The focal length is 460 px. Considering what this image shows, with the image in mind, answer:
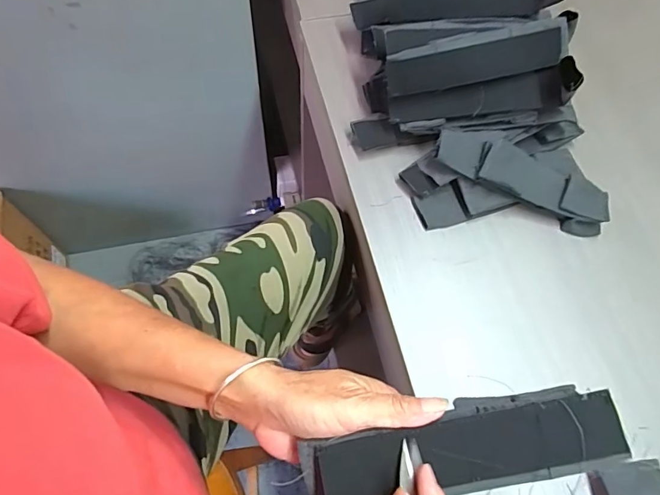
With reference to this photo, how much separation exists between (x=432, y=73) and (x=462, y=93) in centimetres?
4.1

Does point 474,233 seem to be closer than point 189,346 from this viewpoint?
No

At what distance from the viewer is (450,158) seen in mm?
491

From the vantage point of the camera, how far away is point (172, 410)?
0.434 meters

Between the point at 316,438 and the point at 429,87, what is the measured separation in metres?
0.379

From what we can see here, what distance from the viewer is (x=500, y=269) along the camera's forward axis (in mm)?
492

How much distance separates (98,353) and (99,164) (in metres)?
0.856

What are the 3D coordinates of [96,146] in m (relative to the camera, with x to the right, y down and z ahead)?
(-0.502, -0.217, 0.994)

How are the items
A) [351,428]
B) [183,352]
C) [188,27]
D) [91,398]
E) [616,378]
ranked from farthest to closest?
[188,27], [616,378], [183,352], [351,428], [91,398]

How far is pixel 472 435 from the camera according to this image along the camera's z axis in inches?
10.98

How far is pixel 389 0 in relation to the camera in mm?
535

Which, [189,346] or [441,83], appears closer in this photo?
[189,346]

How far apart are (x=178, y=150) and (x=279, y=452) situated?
0.891 m

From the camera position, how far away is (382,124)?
53.3cm

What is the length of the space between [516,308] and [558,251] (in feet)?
0.281

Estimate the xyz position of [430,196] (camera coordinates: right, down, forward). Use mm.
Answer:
(110, -55, 501)

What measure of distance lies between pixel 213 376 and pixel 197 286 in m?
0.197

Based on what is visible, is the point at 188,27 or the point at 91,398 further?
the point at 188,27

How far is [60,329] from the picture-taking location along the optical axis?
30.8 centimetres

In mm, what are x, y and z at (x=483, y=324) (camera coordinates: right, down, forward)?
(158, 79, 470)

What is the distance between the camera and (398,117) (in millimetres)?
513

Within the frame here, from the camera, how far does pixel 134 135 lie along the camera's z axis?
989 mm

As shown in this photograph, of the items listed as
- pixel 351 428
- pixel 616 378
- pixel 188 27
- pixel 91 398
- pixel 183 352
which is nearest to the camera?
pixel 91 398
